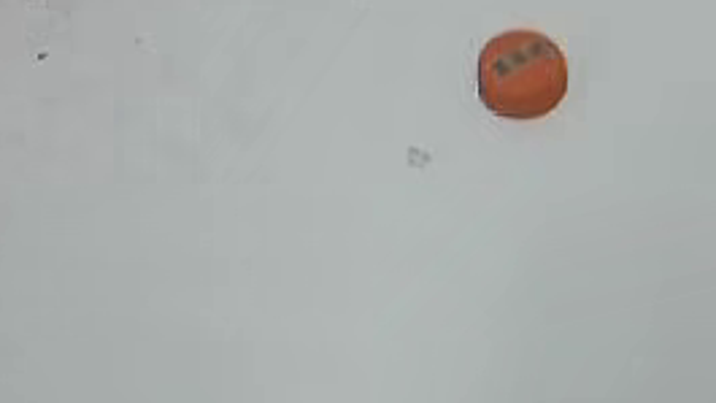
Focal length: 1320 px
Prompt: Jaw opening for the cap?
Response: 2.8 cm

